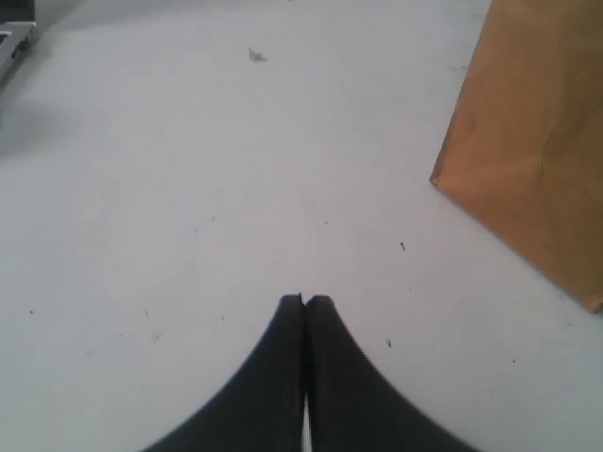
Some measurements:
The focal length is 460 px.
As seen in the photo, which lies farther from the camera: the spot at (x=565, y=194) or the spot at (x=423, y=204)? spot at (x=423, y=204)
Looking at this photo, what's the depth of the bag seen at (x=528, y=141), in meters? 0.269
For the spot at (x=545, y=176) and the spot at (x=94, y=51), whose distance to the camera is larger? spot at (x=94, y=51)
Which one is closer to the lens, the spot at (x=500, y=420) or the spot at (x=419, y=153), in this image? spot at (x=500, y=420)
